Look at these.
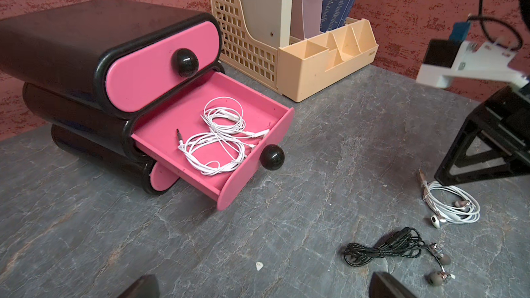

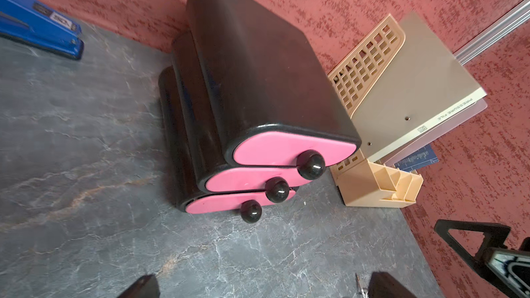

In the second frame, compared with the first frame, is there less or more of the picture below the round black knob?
less
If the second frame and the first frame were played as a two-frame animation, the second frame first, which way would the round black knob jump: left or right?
left
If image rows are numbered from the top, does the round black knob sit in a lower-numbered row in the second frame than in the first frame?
no
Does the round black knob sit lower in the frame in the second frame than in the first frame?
yes
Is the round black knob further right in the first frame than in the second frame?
no
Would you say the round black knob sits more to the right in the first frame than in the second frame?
no
